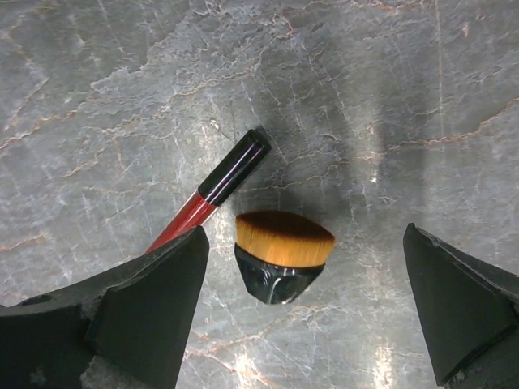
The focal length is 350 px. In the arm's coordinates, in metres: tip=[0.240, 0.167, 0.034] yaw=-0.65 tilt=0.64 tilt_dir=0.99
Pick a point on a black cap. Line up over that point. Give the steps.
Black cap: at (249, 151)
Spot straight below the gripper: (306, 228)
Offset right in the image ≈ -0.026 m
Offset up in the image ≈ 0.033 m
Image right, in the arm's axes = (cos(yaw), sin(yaw)) = (cos(-0.65), sin(-0.65)) = (0.796, -0.605)
Image up, in the arm's axes = (-sin(yaw), cos(yaw)) = (0.605, 0.796)
Move = offset right * image right + offset up * image up = -0.026 * (0.796, -0.605) + 0.033 * (0.605, 0.796) = (-0.001, 0.042) m
Target = tip + move = (0.240, 0.167) + (-0.001, 0.042) = (0.239, 0.209) m
Distance to move = sqrt((-0.001)^2 + 0.042^2) = 0.042 m
Lined up already (within 0.02 m)? 0.042 >= 0.02, so no
